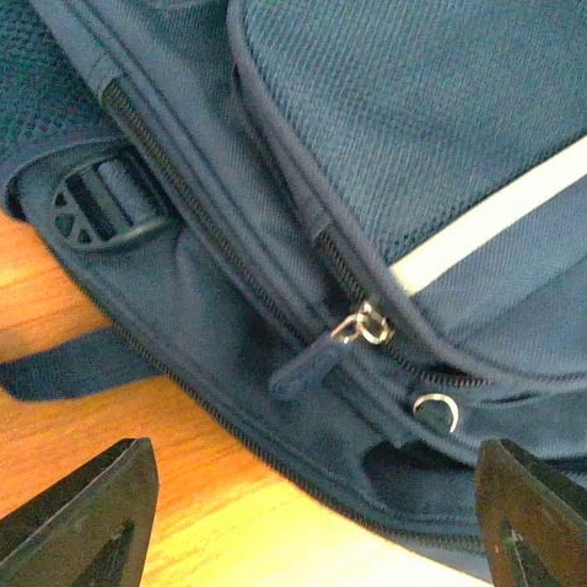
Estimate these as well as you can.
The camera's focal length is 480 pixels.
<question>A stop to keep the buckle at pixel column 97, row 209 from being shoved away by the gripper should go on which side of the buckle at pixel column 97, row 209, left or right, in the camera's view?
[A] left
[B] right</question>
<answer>A</answer>
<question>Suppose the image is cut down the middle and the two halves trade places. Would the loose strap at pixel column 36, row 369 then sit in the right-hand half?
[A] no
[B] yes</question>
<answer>B</answer>
